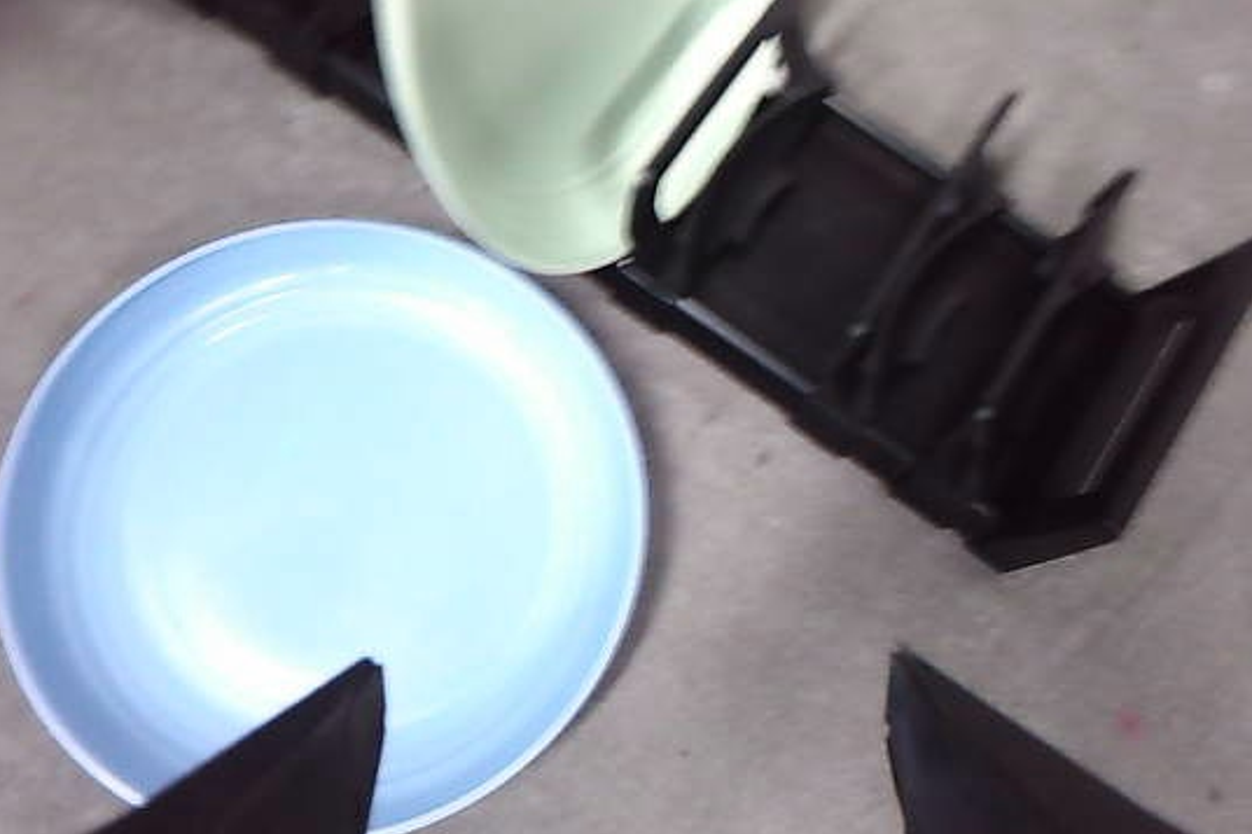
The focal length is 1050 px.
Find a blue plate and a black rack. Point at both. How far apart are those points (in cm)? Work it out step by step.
Blue plate: pixel (332, 442), depth: about 36.4 cm
Black rack: pixel (961, 349), depth: about 39.3 cm
Offset across the image: about 22.9 cm
Depth offset = 39.3 - 36.4 = 2.9 cm
Distance = sqrt(offset across the image^2 + depth offset^2) = sqrt(22.9^2 + 2.9^2) = 23.1 cm
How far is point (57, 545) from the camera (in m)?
0.340
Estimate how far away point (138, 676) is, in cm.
33.6
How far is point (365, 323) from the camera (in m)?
0.375
